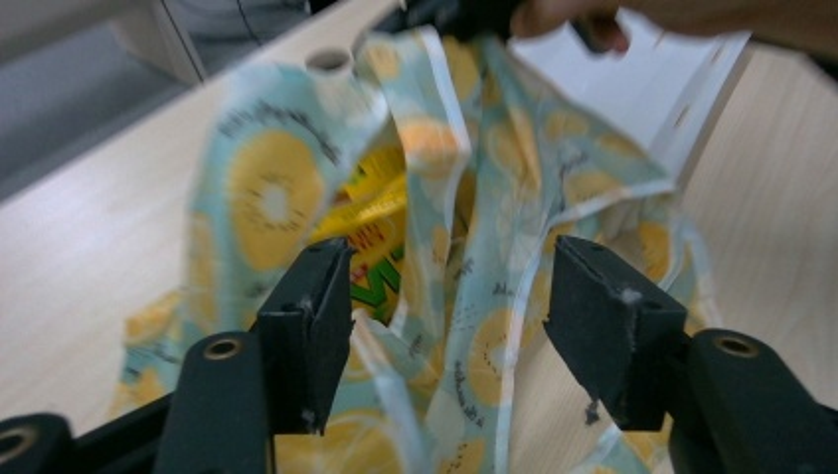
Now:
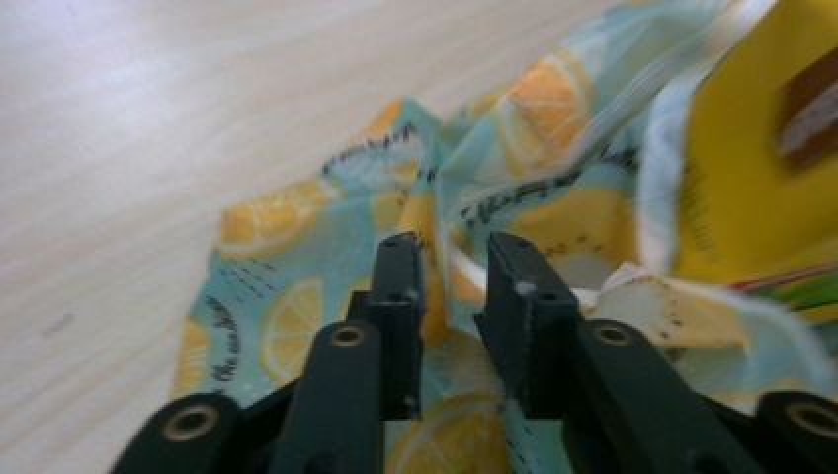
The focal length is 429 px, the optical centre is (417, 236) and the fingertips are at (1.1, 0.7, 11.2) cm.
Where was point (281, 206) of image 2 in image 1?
[157, 311]
